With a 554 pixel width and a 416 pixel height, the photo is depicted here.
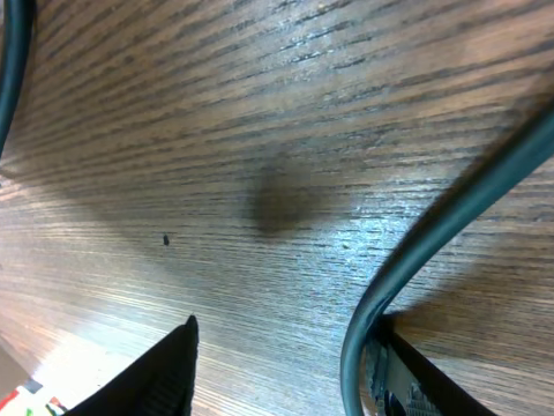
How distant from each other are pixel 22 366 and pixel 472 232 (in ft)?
3.186

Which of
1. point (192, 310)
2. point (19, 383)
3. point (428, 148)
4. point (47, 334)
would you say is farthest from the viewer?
point (19, 383)

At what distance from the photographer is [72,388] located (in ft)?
1.796

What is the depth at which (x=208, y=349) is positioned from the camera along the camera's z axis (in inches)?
6.39

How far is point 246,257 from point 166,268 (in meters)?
0.045

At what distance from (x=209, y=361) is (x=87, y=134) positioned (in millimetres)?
112

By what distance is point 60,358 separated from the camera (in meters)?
0.419

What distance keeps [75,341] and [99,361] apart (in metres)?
0.029

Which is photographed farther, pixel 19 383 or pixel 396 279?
pixel 19 383

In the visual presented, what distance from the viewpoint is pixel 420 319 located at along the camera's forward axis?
83 mm

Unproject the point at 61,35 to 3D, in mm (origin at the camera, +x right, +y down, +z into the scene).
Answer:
(-52, -42, 91)

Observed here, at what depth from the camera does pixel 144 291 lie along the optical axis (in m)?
0.162

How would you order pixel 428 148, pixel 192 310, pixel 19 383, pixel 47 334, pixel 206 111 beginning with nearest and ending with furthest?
1. pixel 428 148
2. pixel 206 111
3. pixel 192 310
4. pixel 47 334
5. pixel 19 383

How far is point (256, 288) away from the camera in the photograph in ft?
0.367

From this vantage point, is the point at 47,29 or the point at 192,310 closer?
the point at 47,29

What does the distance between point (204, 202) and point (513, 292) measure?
2.86 inches

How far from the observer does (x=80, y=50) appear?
91 millimetres

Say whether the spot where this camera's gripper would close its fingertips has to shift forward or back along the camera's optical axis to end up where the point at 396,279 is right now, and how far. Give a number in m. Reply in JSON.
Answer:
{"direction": "back", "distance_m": 0.019}

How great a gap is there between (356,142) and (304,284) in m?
0.046

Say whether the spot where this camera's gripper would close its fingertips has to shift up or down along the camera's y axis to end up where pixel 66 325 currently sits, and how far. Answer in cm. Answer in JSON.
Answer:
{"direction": "down", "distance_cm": 5.7}

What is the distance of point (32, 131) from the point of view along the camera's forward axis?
128mm

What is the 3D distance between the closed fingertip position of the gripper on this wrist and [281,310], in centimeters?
1.8

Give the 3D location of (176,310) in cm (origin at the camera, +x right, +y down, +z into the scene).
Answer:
(-4.2, 4.2, 15.6)

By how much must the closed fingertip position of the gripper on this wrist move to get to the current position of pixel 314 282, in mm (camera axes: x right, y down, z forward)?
(7, -16, 1)

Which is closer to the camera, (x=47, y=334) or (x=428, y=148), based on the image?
(x=428, y=148)

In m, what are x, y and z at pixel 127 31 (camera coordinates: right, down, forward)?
(-0.031, -0.037, 0.079)

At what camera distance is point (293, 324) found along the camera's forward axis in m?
0.113
